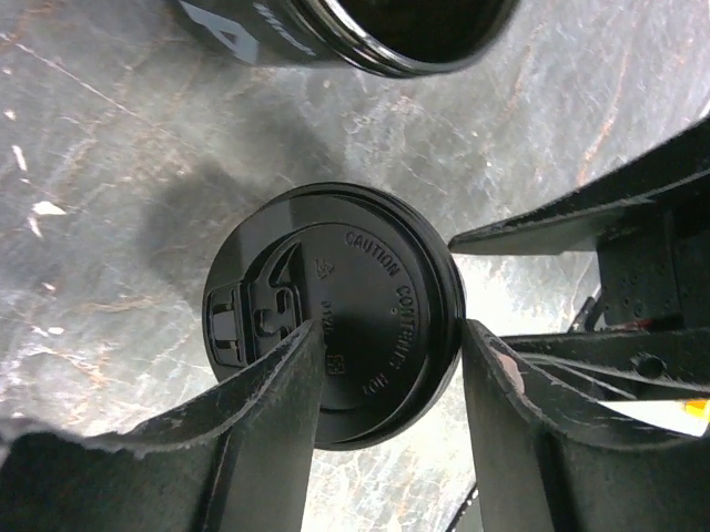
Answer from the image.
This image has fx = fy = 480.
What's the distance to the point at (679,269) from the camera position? 175 millimeters
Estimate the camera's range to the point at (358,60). 116 millimeters
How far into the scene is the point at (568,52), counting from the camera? 335 millimeters
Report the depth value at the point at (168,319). 199 millimeters
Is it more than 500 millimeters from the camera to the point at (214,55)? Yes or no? no
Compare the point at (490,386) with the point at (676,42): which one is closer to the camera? the point at (490,386)
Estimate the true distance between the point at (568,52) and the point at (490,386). 325 millimeters
